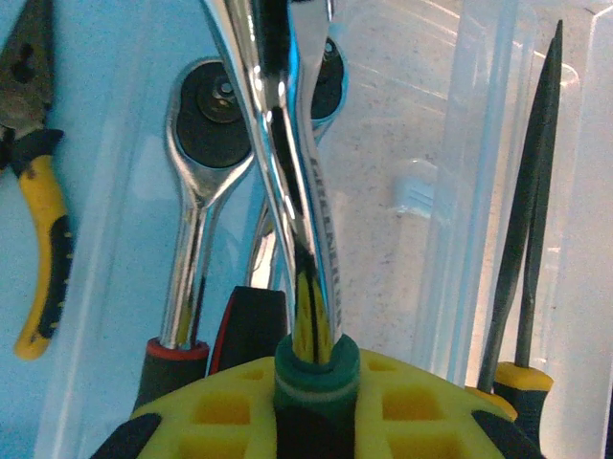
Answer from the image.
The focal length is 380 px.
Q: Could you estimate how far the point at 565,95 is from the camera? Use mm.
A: 286 mm
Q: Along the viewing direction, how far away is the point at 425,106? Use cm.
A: 23.9 cm
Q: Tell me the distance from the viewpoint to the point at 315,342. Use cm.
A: 6.9 cm
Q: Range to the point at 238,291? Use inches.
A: 4.4 in
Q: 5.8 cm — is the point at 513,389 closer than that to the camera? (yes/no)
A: no
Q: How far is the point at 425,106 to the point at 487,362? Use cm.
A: 17.8 cm
